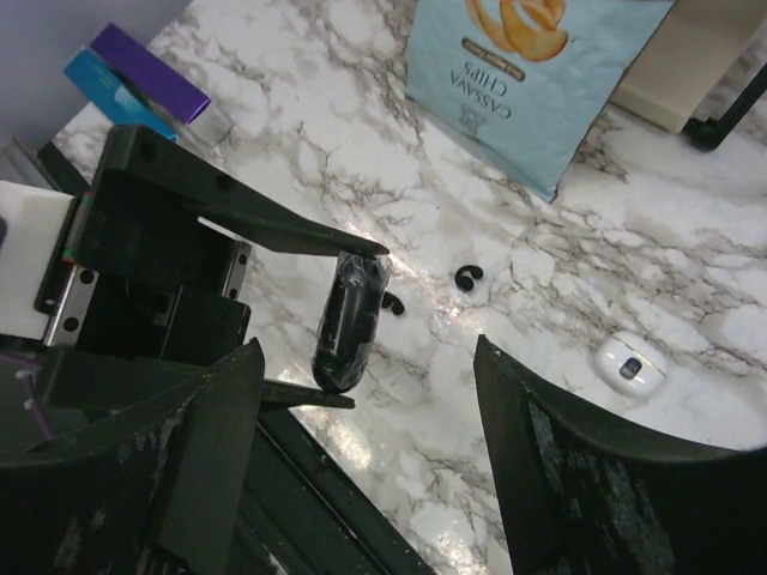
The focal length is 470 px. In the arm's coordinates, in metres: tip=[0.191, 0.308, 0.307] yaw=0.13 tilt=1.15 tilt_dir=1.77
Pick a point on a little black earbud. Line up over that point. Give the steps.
Little black earbud: pixel (393, 303)
Spot straight below the gripper: (435, 397)
Offset right in the picture ≈ -0.035 m
Offset up in the picture ≈ 0.086 m
Picture right, in the arm's axes = (cos(yaw), sin(yaw)) = (cos(0.13), sin(0.13)) = (0.992, 0.130)
Picture up, in the arm's axes = (-sin(yaw), cos(yaw)) = (-0.130, 0.992)
Move = offset right × picture right + offset up × picture up = -0.035 × (0.992, 0.130) + 0.086 × (-0.130, 0.992) = (-0.046, 0.081) m
Target = tip + move = (0.191, 0.308) + (-0.046, 0.081) = (0.145, 0.389) m
Length of the move = √((-0.046)² + 0.081²) = 0.093 m
Lined up before the move (within 0.02 m)? 0.093 ≥ 0.02, so no
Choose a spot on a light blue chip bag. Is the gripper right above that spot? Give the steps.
Light blue chip bag: pixel (539, 84)
Spot straight below the gripper: (435, 397)
Offset right in the picture ≈ 0.099 m
Offset up in the picture ≈ 0.229 m
Picture right, in the arm's axes = (cos(yaw), sin(yaw)) = (cos(0.13), sin(0.13)) = (0.992, 0.130)
Picture up, in the arm's axes = (-sin(yaw), cos(yaw)) = (-0.130, 0.992)
Move = offset right × picture right + offset up × picture up = 0.099 × (0.992, 0.130) + 0.229 × (-0.130, 0.992) = (0.068, 0.240) m
Target = tip + move = (0.191, 0.308) + (0.068, 0.240) = (0.259, 0.548) m
Length of the move = √(0.068² + 0.240²) = 0.249 m
Lined up (within 0.02 m)? 0.249 ≥ 0.02, so no
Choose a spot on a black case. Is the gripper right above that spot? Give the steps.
Black case: pixel (348, 324)
Spot straight below the gripper: (435, 397)
Offset right in the picture ≈ -0.020 m
Offset up in the picture ≈ 0.020 m
Picture right, in the arm's axes = (cos(yaw), sin(yaw)) = (cos(0.13), sin(0.13)) = (0.992, 0.130)
Picture up, in the arm's axes = (-sin(yaw), cos(yaw)) = (-0.130, 0.992)
Move = offset right × picture right + offset up × picture up = -0.020 × (0.992, 0.130) + 0.020 × (-0.130, 0.992) = (-0.022, 0.017) m
Target = tip + move = (0.191, 0.308) + (-0.022, 0.017) = (0.169, 0.325) m
Length of the move = √((-0.022)² + 0.017²) = 0.028 m
Lined up (within 0.02 m)? 0.028 ≥ 0.02, so no
